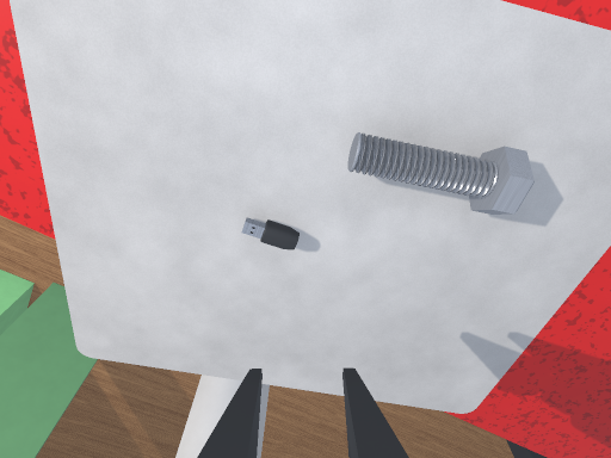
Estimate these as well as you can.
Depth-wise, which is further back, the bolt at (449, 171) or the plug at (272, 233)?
the plug
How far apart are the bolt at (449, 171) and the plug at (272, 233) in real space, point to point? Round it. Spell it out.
four inches
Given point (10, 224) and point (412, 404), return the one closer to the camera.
point (412, 404)
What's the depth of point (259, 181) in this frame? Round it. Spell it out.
eight inches
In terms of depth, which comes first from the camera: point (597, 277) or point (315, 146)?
point (315, 146)
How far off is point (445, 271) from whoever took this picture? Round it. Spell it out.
nine inches
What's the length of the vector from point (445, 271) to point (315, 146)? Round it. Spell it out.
five inches
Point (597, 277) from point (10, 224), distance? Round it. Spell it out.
sixty-seven inches
